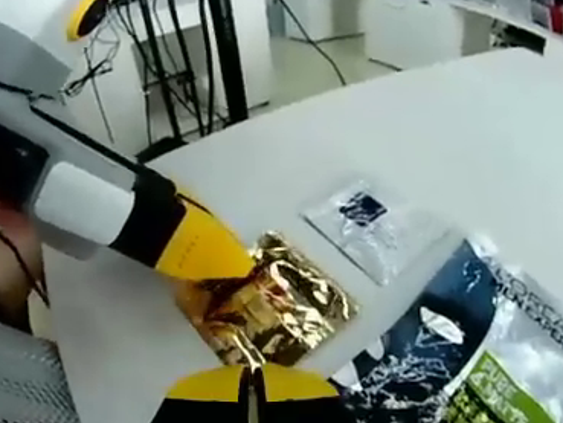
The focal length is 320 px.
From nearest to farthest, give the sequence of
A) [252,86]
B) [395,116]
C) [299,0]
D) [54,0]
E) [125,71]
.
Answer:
[54,0], [395,116], [125,71], [252,86], [299,0]

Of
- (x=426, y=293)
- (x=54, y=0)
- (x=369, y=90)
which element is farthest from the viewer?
(x=369, y=90)

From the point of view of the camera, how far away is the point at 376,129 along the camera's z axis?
0.262 m

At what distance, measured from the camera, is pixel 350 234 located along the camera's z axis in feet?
0.572

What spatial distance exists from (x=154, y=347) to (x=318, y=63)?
277.7cm

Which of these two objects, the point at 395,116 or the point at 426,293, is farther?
the point at 395,116

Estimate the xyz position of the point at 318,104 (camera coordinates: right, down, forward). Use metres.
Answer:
(0.037, -0.104, 0.303)

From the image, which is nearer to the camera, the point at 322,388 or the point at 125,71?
the point at 322,388

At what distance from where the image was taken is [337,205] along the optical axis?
0.192 m

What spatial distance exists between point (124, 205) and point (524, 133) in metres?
0.361

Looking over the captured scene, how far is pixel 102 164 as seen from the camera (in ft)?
0.315

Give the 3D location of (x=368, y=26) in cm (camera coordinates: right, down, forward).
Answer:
(78.6, -160.9, 242.0)

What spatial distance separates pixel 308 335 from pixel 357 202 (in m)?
0.092

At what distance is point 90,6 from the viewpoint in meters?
0.092

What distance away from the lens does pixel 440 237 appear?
169 millimetres

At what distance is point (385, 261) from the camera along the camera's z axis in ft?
0.524

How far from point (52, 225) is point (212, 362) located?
8.5cm

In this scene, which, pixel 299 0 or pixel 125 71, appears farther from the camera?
pixel 299 0

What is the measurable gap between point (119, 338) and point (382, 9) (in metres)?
2.872

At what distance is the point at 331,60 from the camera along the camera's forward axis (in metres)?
2.556

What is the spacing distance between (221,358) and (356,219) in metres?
0.106

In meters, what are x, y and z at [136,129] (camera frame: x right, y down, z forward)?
(-0.729, -0.429, 1.491)

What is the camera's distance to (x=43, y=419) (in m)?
0.092
